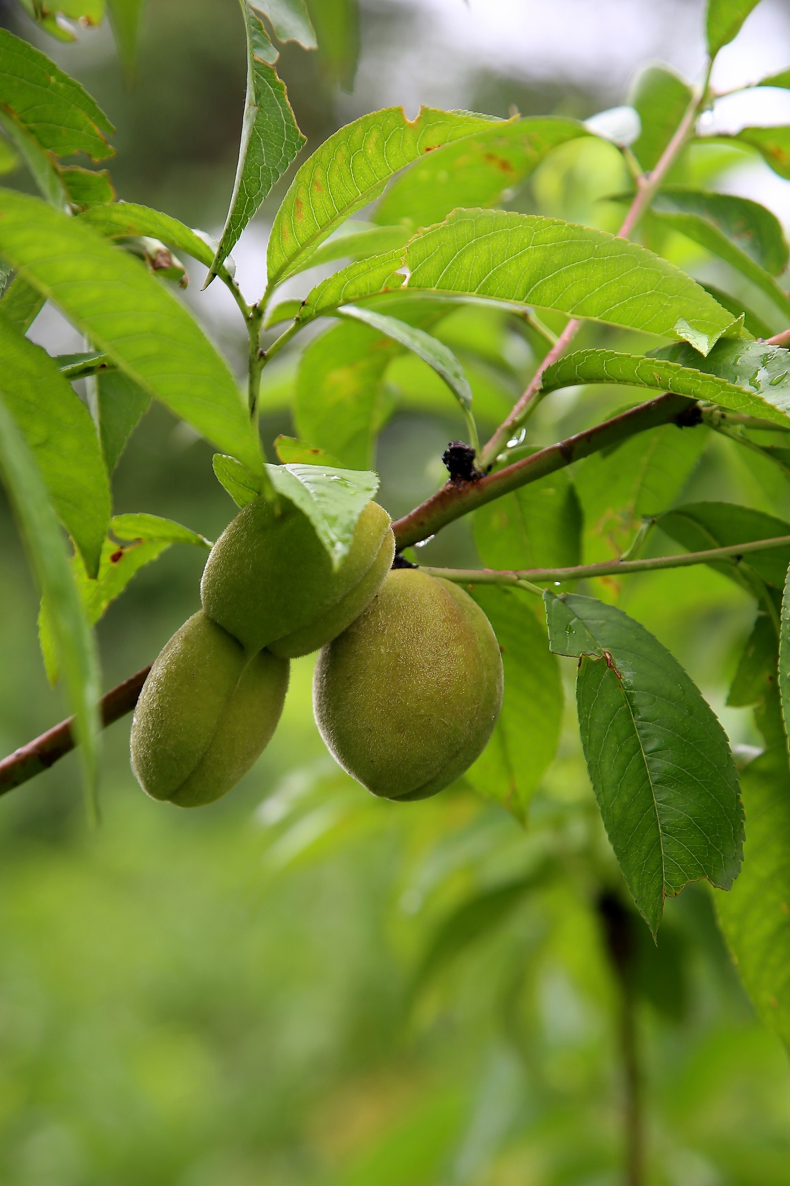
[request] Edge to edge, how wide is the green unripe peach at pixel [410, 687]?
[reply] 41 mm
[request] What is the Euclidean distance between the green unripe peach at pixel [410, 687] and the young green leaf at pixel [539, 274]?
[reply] 92 mm
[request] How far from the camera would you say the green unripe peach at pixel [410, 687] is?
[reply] 316 mm
